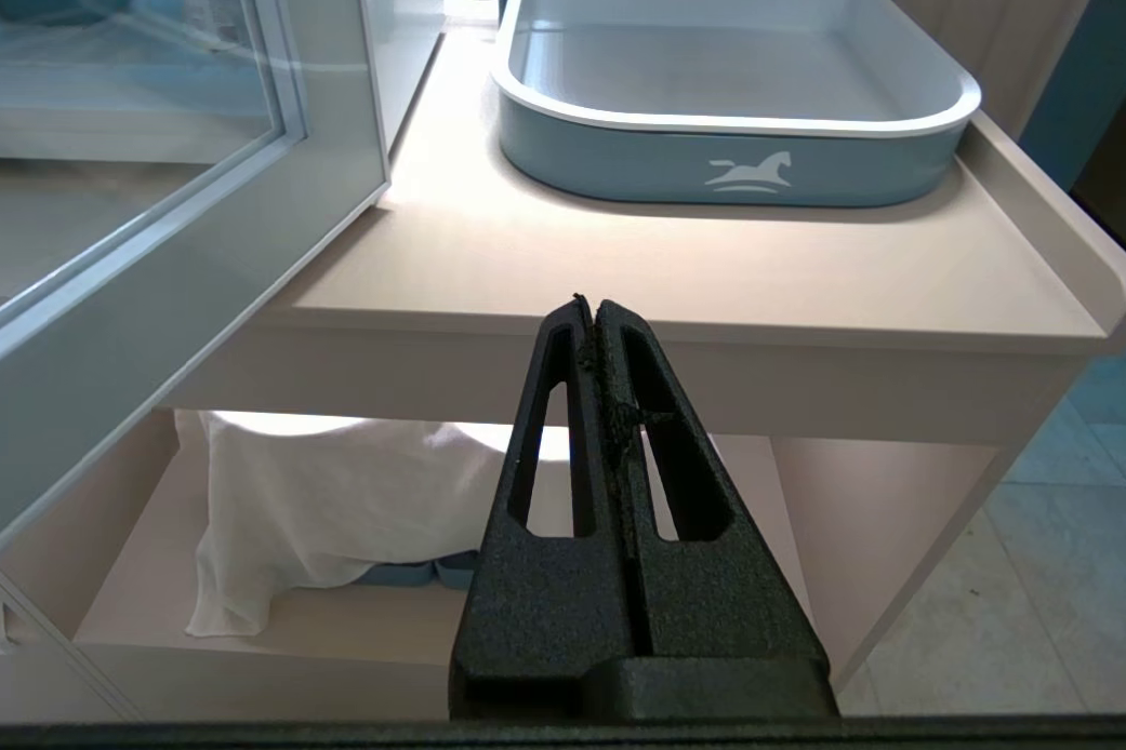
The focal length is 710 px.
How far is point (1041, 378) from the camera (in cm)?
41.5
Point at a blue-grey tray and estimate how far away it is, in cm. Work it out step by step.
Location: (739, 166)
Opposite edges: (497, 83), (978, 95)
Span in pixels = √((978 − 497)² + (95 − 83)²) = 481 px
Physical span ≈ 32.6 cm
Distance from the camera = focal length × physical span ÷ span in pixels = 710 × 32.6 ÷ 481 = 48.1 cm
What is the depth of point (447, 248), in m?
0.436
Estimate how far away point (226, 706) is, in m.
0.835
